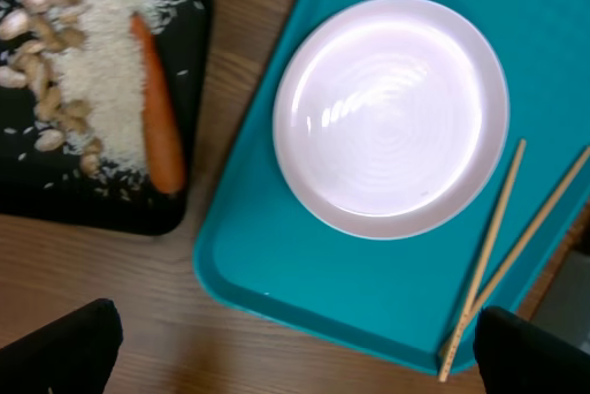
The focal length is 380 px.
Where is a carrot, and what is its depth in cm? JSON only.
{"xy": [166, 161], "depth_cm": 27.3}
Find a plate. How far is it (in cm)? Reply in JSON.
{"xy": [391, 116], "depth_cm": 30.5}
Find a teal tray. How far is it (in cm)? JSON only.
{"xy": [370, 294], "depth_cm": 35.1}
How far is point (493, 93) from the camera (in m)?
0.303
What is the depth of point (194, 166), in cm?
30.4
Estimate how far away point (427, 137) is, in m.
0.313
